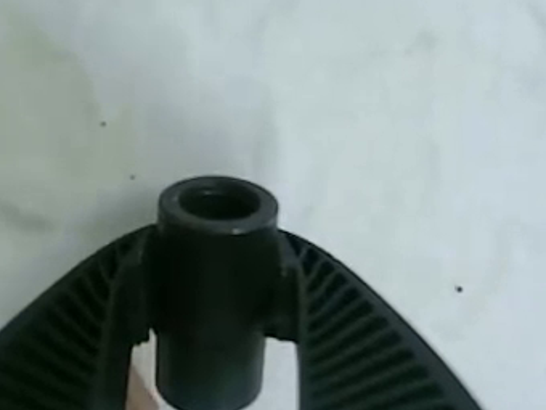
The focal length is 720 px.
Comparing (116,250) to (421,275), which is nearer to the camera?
(116,250)

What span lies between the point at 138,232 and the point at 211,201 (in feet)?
0.044

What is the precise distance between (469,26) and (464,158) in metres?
0.025

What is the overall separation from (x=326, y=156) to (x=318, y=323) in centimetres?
4.4

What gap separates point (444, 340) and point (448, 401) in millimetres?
60

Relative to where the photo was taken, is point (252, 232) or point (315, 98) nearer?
point (252, 232)

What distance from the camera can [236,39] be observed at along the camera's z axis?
0.131 meters

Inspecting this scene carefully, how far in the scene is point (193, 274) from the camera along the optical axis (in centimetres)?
11.2

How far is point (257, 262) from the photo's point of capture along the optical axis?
11.3 cm

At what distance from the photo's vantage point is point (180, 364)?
0.120 meters

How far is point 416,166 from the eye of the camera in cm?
14.0

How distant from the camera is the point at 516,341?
0.494 ft

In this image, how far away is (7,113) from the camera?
0.129m

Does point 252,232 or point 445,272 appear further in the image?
point 445,272

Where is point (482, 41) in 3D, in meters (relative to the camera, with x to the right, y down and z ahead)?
(0.039, -0.031, 0.136)

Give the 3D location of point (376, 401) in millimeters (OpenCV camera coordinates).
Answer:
(12, 24, 90)

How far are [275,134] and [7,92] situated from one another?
1.96 inches

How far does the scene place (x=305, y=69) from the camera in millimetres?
134

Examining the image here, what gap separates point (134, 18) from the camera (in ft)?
0.420

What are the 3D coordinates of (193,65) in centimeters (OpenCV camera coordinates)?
(-1.5, -2.6, 13.1)
